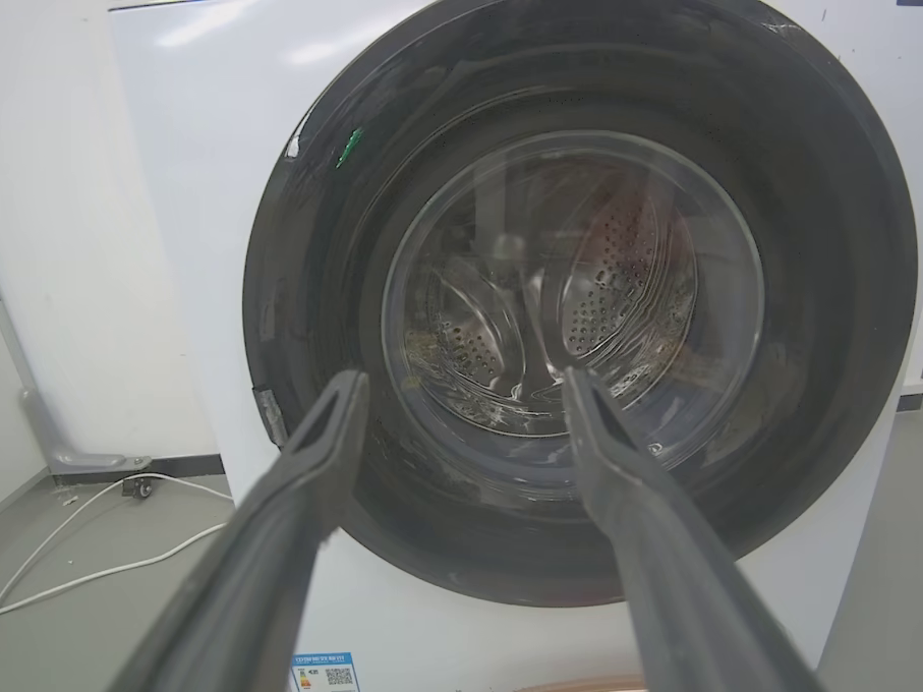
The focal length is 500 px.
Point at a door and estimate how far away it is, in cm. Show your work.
Pixel: (316, 265)
Edges: (243, 303), (913, 303)
Apparent span = 913 - 243 = 670 px
True span: about 48.0 cm
Distance from the camera = focal length * true span / apparent span = 500 * 48.0 / 670 = 35.8 cm
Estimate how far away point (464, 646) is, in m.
0.526
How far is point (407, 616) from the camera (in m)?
0.506
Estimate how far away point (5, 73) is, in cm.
77.1
